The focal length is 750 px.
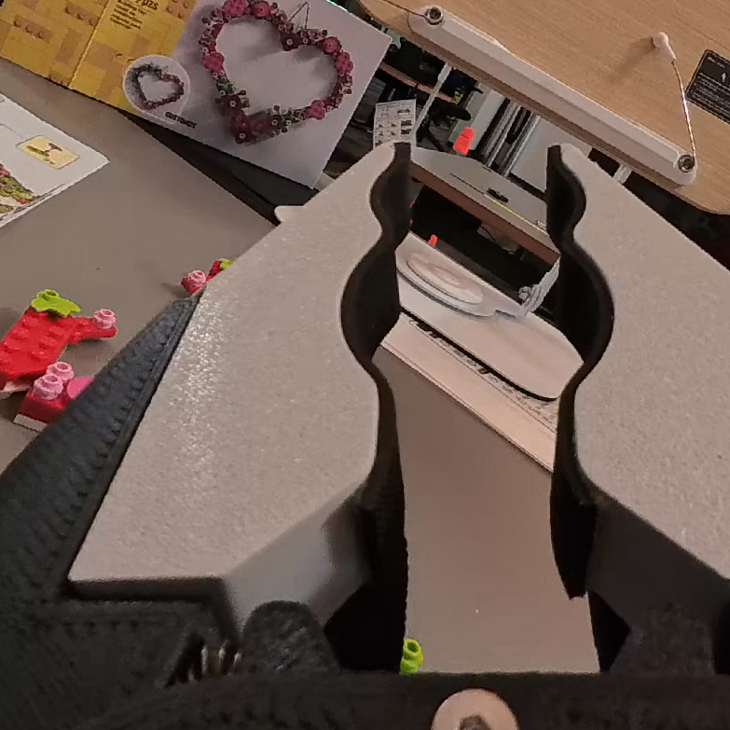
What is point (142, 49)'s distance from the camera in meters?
0.520

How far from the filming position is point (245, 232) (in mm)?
459

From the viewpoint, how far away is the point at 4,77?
482 millimetres

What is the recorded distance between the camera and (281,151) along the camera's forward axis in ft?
1.931

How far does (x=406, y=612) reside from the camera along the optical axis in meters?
0.249

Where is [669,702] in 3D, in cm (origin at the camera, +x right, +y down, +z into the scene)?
(2.2, 2.2, 5.5)

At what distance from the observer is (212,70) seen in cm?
53.9

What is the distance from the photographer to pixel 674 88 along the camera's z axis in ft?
1.510

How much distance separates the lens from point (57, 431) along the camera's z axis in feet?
0.283

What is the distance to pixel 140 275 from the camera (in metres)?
0.350
